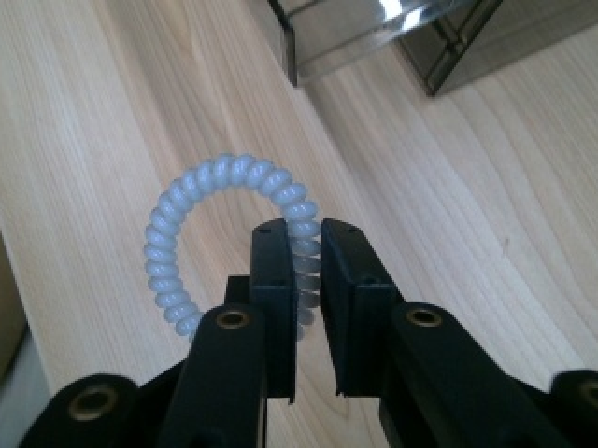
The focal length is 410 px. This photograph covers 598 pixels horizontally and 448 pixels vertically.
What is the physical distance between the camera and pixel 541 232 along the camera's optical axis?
200mm

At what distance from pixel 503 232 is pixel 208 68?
169mm

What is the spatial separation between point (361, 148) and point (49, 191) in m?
0.157

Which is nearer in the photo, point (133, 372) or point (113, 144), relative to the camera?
point (133, 372)

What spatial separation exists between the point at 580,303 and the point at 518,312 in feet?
0.094

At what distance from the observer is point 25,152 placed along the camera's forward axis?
0.647ft

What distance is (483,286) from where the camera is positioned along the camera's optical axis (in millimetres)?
194

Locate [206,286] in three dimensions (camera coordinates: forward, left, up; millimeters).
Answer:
(188, 43, -29)

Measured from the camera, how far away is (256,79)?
21.0 cm

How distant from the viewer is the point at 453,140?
0.681 feet

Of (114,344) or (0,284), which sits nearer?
(114,344)

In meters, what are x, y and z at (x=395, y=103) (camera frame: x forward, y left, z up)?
(0.210, -0.049, 0.061)

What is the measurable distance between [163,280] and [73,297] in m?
0.124

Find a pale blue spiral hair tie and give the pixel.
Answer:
(197, 198)

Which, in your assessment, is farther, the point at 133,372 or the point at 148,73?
the point at 148,73

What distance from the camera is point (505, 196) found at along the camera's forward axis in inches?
7.98

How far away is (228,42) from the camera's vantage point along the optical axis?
21.4 centimetres

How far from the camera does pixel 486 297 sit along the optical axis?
193 millimetres
